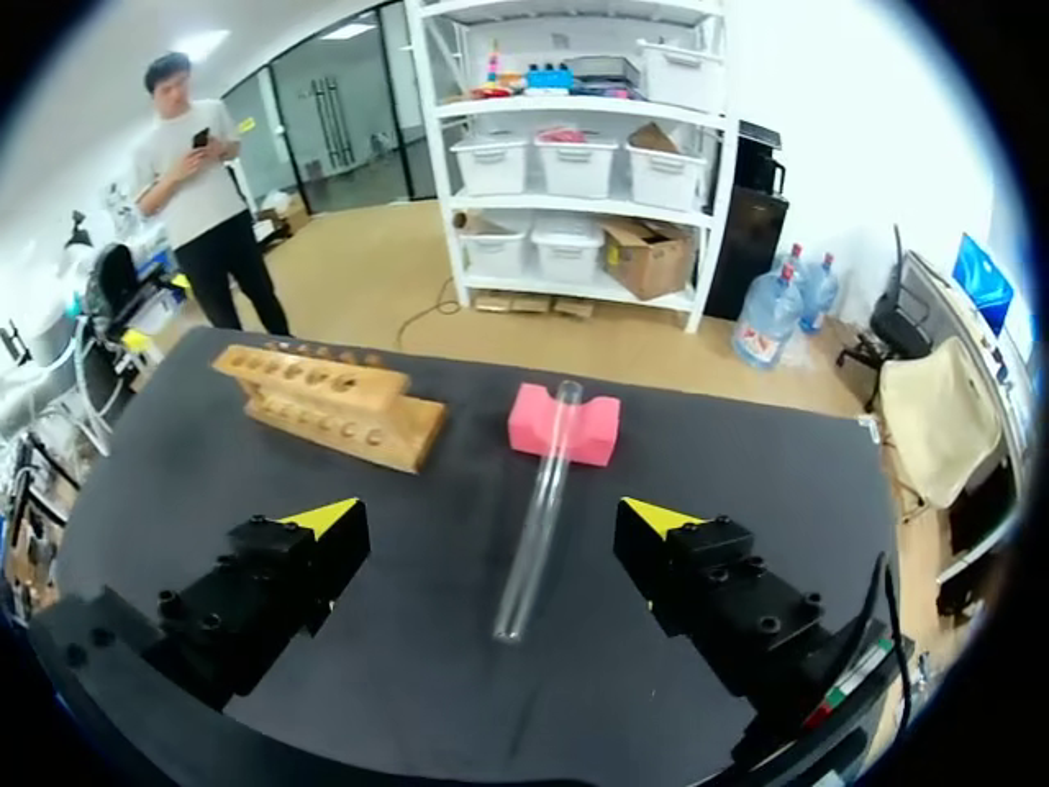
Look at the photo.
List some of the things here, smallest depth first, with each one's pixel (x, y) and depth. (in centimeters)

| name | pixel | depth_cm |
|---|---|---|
| wooden test tube rack | [366, 413] | 21.8 |
| pink foam block | [594, 435] | 24.7 |
| white metal shelf | [648, 110] | 82.8 |
| white plastic bin | [666, 181] | 99.9 |
| blue water jug | [772, 307] | 106.6 |
| white plastic bin | [571, 169] | 109.1 |
| white metal shelf | [618, 204] | 113.8 |
| white plastic bin | [495, 163] | 115.0 |
| cardboard box | [651, 259] | 123.5 |
| white plastic bin | [569, 246] | 134.8 |
| white metal shelf | [603, 286] | 145.9 |
| white plastic bin | [499, 248] | 147.0 |
| cardboard box | [297, 215] | 316.6 |

